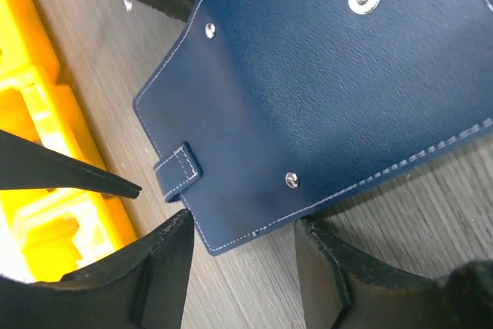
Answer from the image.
- the card holder located at x=305, y=96 L-R distance from jaws (millimetres): right by 23
- the card holder located at x=305, y=96 forward offset from the gripper tips along the gripper's pointing direction (millimetres): 16
